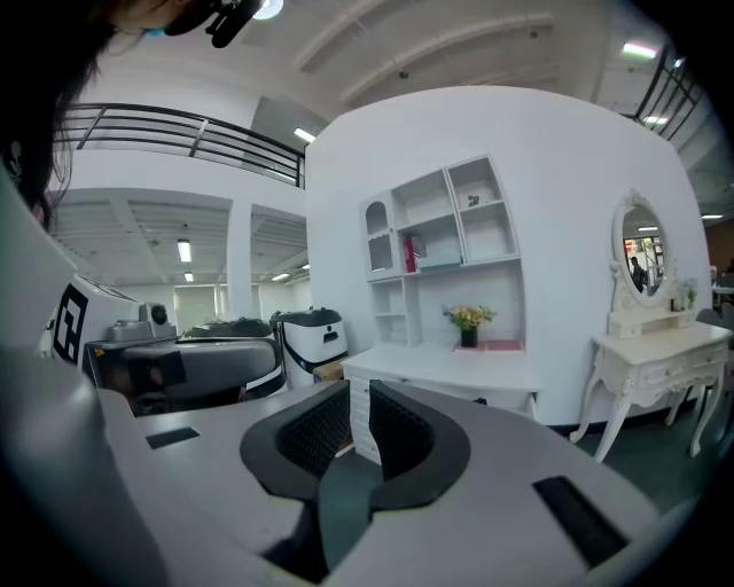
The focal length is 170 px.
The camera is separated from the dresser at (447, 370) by 748 millimetres.
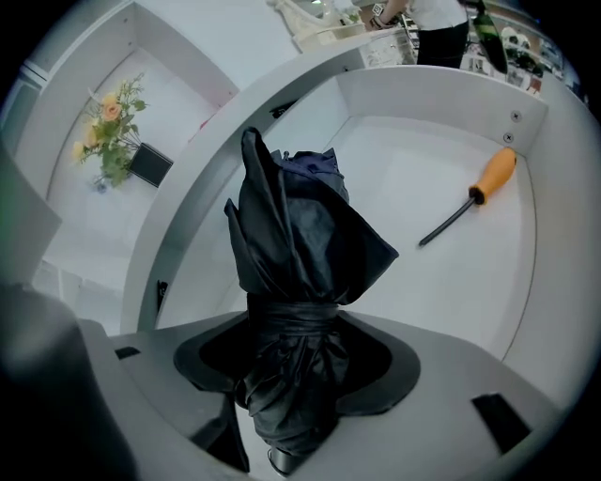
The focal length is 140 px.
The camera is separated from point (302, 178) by 82 millimetres.
